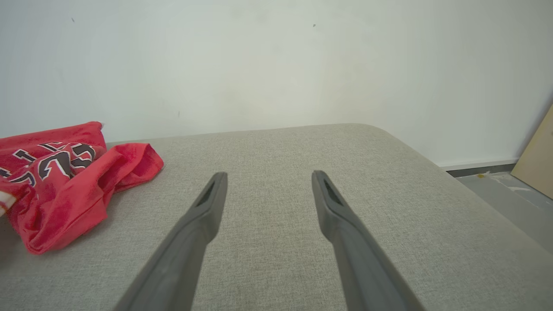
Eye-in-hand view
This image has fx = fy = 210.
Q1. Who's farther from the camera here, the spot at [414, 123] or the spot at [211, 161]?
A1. the spot at [414, 123]

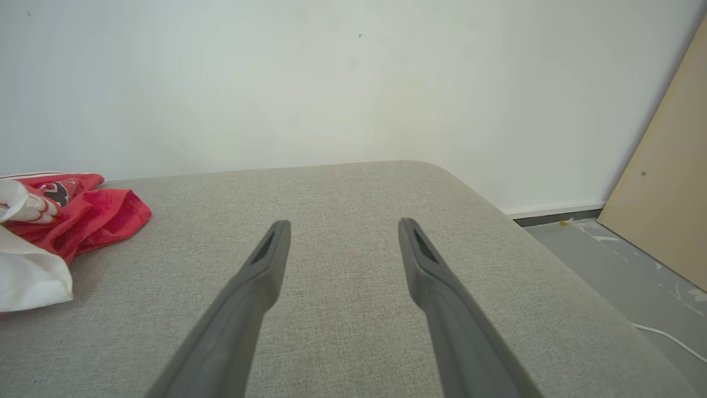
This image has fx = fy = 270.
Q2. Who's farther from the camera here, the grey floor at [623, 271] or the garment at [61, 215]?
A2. the grey floor

